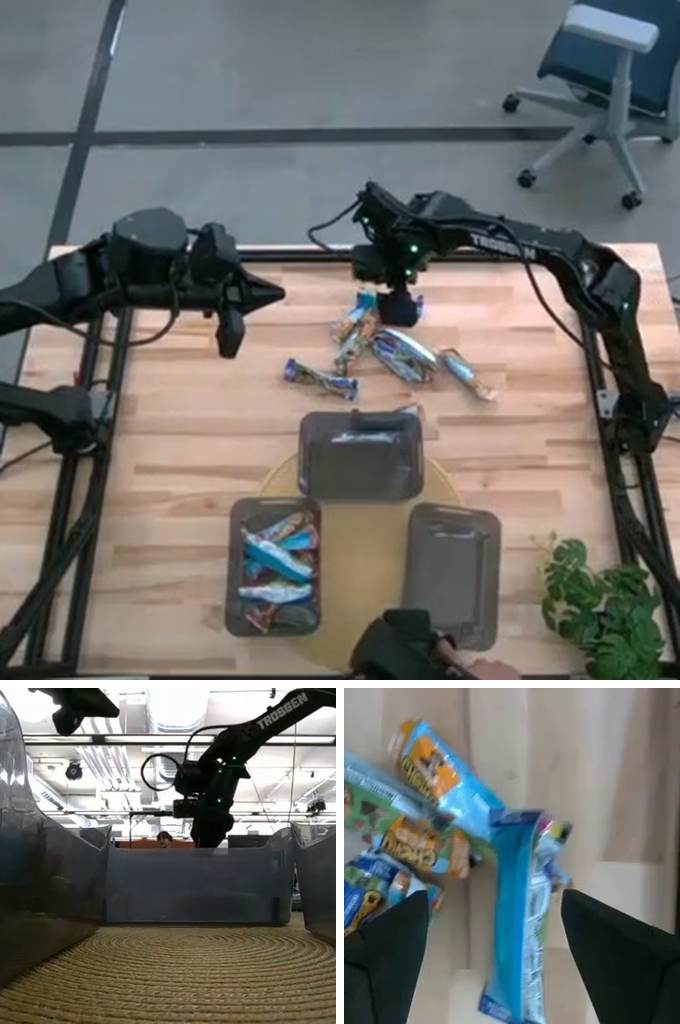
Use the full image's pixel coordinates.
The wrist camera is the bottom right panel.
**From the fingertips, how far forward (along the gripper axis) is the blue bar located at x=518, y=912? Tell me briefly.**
24 mm or so.

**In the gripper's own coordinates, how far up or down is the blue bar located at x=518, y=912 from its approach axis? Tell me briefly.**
18 mm down in the tool frame.

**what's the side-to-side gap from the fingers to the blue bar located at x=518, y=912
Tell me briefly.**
10 mm to the right, more or less.

